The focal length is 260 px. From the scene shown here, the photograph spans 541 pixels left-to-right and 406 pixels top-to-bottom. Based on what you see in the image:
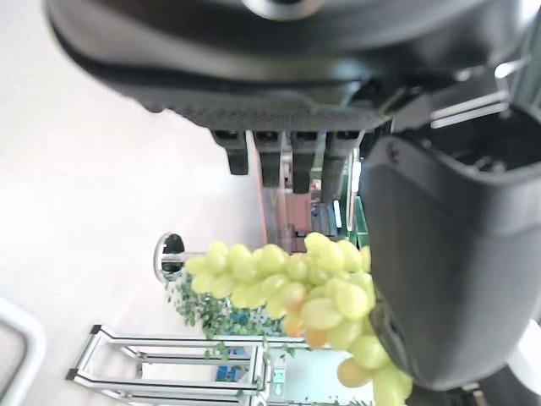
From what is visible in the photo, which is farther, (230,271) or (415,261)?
(230,271)

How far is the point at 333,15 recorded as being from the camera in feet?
0.140

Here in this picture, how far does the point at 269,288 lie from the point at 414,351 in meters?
0.099

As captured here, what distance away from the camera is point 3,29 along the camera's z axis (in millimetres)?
688

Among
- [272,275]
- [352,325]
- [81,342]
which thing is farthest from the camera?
[81,342]

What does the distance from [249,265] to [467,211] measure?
13.9 cm

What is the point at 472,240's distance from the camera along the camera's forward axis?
5.5 centimetres

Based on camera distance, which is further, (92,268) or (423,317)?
(92,268)

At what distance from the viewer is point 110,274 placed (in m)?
1.081

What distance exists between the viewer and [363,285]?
0.493ft

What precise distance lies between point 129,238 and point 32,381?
0.587 metres

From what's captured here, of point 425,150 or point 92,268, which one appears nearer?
point 425,150

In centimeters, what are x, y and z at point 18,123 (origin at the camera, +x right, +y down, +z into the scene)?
(-76.4, -25.0, 74.5)

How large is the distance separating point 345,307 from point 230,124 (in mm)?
113

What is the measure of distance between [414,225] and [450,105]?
0.028 m

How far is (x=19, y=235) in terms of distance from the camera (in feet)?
2.466

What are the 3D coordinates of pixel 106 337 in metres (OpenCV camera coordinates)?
(-0.688, 0.488, 1.010)

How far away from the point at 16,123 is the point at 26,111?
5.4cm

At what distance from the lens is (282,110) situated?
6.4cm

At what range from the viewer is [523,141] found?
57mm

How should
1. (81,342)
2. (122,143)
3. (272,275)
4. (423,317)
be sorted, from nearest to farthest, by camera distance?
(423,317) → (272,275) → (81,342) → (122,143)

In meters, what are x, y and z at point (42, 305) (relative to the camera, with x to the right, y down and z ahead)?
(-0.754, 0.296, 0.812)

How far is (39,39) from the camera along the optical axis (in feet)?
2.592
